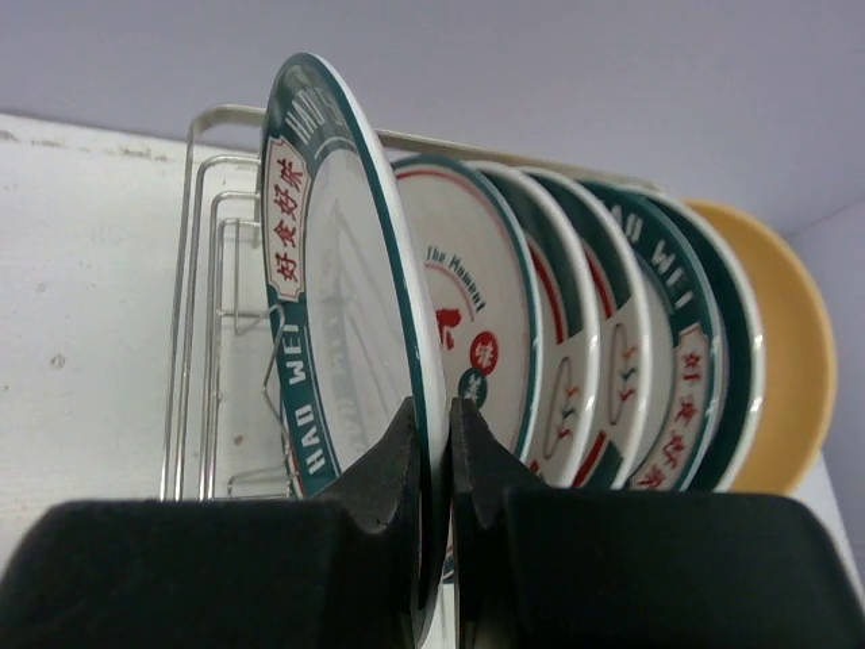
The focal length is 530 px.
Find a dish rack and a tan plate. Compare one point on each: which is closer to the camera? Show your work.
Dish rack: at (238, 345), depth ≈ 33.5 cm
Tan plate: at (800, 345), depth ≈ 24.9 cm
Depths: 24.9 < 33.5
Closer: tan plate
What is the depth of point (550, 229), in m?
0.21
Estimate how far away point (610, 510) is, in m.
0.03
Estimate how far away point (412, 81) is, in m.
0.34
